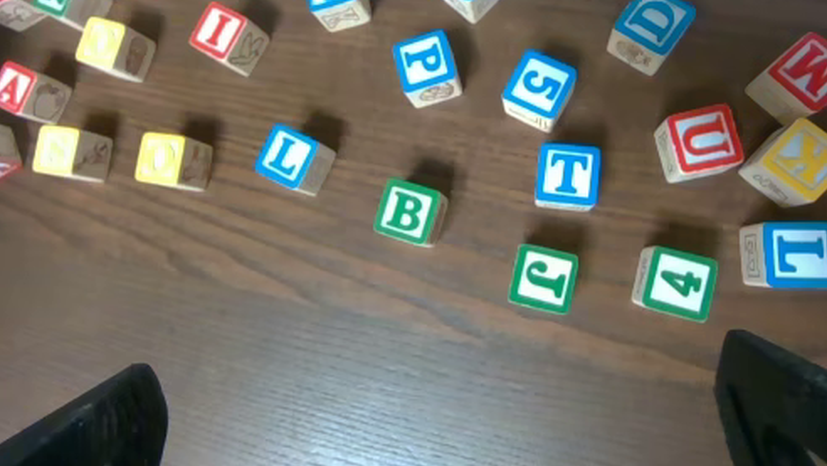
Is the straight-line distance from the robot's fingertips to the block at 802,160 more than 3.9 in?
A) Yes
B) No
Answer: A
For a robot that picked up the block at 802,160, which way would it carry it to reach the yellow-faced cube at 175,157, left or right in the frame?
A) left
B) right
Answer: A
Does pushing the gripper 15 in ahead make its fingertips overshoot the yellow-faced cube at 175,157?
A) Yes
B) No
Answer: A
